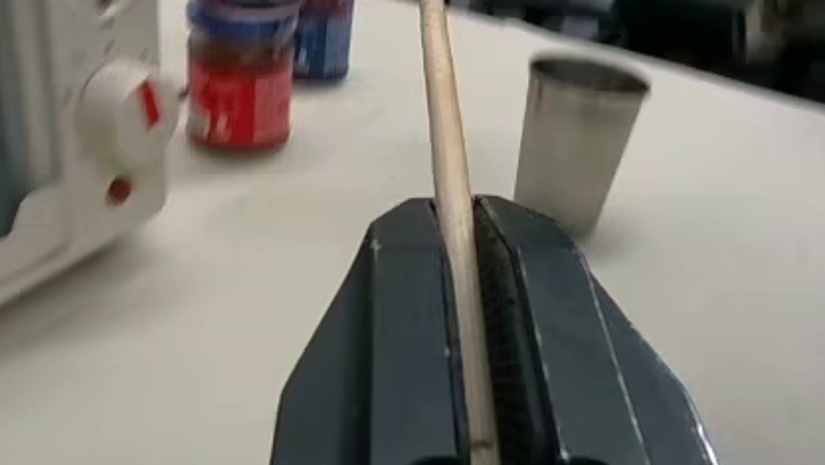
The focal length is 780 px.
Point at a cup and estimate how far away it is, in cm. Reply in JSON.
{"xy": [580, 143], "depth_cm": 38.7}
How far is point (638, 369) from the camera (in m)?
0.066
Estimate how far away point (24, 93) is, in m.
0.256
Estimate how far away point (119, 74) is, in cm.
28.1
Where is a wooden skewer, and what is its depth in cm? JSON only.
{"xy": [452, 192], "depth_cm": 9.7}
